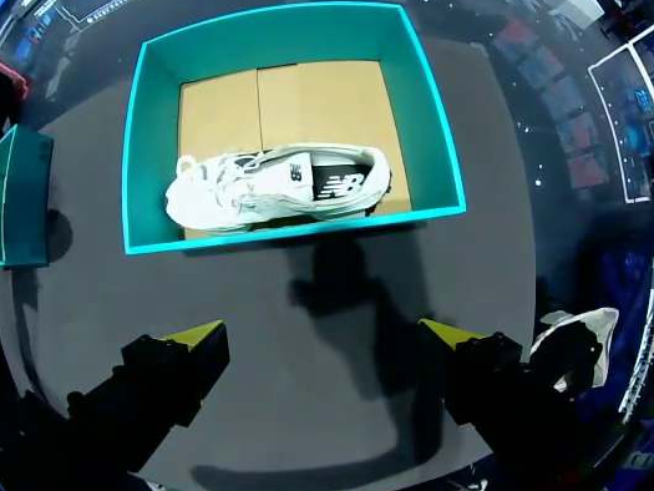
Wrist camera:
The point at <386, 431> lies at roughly 393 millimeters from the camera.
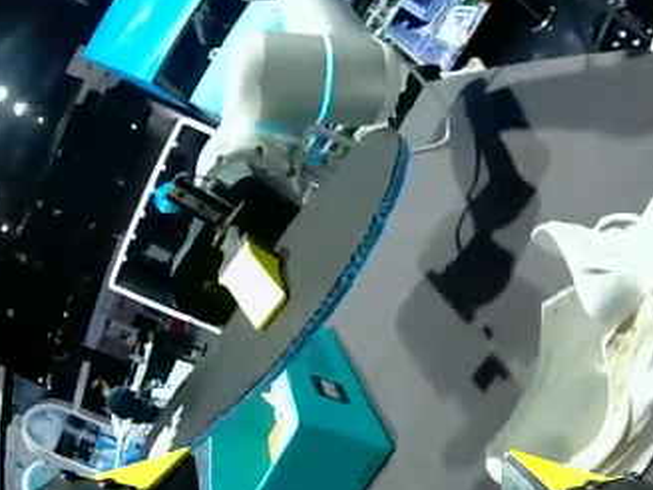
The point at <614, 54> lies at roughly 431 millimeters from the camera.
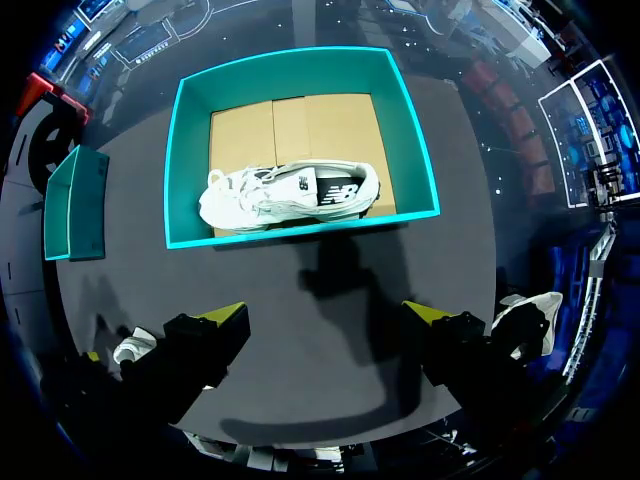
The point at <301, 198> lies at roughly 271 millimeters from the camera.
